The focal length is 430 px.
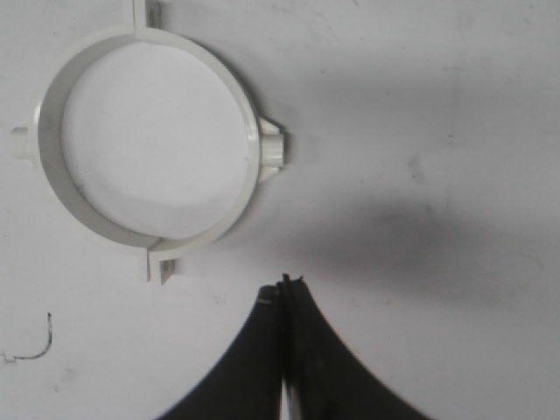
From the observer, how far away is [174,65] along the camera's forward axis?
232mm

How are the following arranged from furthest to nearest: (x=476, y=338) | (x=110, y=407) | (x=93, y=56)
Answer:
1. (x=110, y=407)
2. (x=476, y=338)
3. (x=93, y=56)

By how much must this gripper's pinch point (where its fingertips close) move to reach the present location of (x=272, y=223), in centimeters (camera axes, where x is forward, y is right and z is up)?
(12.9, -0.6, 1.8)

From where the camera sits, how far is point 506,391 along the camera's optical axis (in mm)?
255

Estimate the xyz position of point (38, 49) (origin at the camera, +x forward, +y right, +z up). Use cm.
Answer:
(23.6, -12.9, 8.2)

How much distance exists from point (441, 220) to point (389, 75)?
84mm

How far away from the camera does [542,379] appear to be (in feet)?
0.826

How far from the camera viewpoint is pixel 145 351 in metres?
0.266

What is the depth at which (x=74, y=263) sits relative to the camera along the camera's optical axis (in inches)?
10.16

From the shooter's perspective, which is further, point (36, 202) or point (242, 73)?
point (36, 202)

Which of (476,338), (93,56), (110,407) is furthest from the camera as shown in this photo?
(110,407)

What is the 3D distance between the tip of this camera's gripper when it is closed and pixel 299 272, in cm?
13.4

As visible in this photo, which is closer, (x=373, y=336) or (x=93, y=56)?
(x=93, y=56)

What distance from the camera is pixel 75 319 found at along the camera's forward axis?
26.5 cm

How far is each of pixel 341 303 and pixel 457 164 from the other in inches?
3.95

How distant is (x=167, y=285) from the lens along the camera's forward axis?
0.844 ft

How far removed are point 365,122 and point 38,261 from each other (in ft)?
0.680

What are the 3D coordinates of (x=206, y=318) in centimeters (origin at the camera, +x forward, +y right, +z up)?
(25.9, -4.3, -7.1)

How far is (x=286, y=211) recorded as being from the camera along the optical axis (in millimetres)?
244

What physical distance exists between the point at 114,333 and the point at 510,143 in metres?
0.251

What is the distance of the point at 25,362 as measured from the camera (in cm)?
27.2

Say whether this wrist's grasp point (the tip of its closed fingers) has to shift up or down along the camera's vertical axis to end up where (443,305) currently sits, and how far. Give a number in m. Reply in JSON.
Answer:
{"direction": "down", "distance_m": 0.029}

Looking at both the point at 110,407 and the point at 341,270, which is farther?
the point at 110,407

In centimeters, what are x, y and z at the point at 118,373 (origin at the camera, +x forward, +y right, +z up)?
(27.0, -9.8, -10.7)

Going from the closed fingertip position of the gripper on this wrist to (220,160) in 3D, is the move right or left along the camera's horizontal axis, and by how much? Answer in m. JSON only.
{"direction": "left", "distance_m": 0.035}

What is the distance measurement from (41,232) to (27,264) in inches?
0.91

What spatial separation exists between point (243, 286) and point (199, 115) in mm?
102
